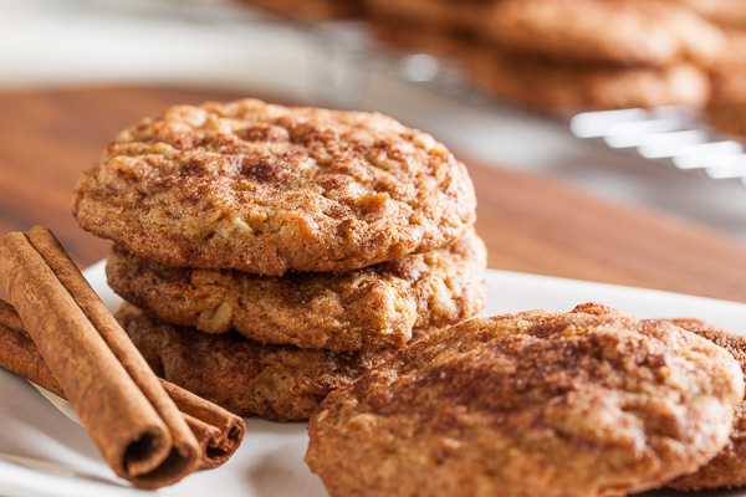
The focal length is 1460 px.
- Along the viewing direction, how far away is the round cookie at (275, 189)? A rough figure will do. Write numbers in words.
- twenty-seven centimetres
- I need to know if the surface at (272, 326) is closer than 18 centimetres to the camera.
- nope
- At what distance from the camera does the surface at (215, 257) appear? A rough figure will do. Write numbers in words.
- twenty-six centimetres
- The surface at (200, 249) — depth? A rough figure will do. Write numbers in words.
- twenty-six centimetres
